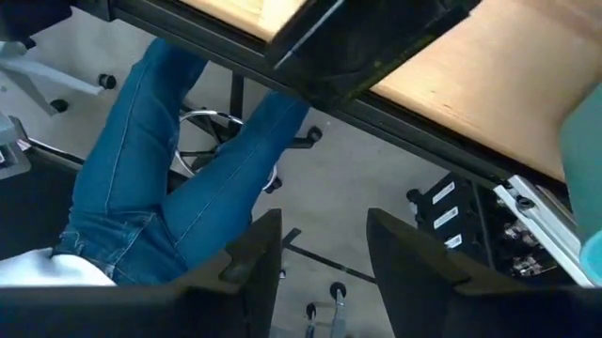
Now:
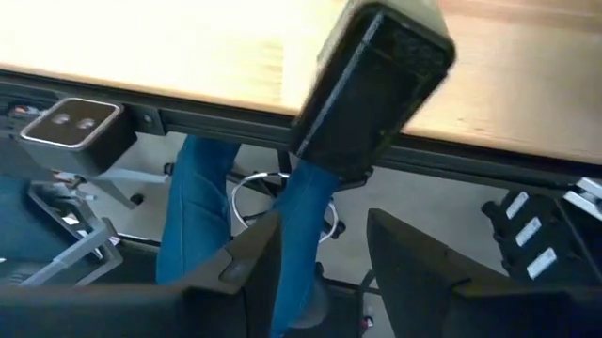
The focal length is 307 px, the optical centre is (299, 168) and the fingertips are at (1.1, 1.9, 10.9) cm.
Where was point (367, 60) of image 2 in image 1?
out of view
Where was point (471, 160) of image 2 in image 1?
[430, 135]
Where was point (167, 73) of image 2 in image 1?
out of view
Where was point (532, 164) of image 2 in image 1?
[480, 153]
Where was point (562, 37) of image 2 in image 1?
[550, 27]
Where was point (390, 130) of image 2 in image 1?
[385, 66]
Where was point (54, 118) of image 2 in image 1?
out of view
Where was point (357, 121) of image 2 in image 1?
[353, 43]
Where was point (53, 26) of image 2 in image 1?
out of view
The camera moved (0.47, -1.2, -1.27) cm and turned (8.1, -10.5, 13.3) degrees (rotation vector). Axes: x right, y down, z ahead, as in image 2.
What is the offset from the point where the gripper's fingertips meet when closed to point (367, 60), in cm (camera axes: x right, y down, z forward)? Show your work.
Same point in image 1: out of view, so can't triangulate
Depth ≈ 8.5 cm
Right of the camera = (x − centre x) × depth ÷ focal length = (367 − 299) × 8.5 ÷ 307 = 1.9 cm
Down from the camera = (y − centre y) × depth ÷ focal length = (60 − 168) × 8.5 ÷ 307 = -3.0 cm
Offset = (right, down, depth) − fingertips = (1.9, -3.0, 8.5) − (1.1, 1.9, 10.9) = (0.8, -4.9, -2.4) cm
Would closing now pinch that exact spot? no
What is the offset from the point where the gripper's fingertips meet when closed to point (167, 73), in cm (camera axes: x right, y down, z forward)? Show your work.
Same point in image 1: out of view, so can't triangulate
Depth ≈ 20.0 cm
Right of the camera = (x − centre x) × depth ÷ focal length = (167 − 299) × 20.0 ÷ 307 = -8.6 cm
Down from the camera = (y − centre y) × depth ÷ focal length = (73 − 168) × 20.0 ÷ 307 = -6.2 cm
Offset = (right, down, depth) − fingertips = (-8.6, -6.2, 20.0) − (1.1, 1.9, 10.9) = (-9.7, -8.1, 9.1) cm
Would closing now pinch that exact spot? no
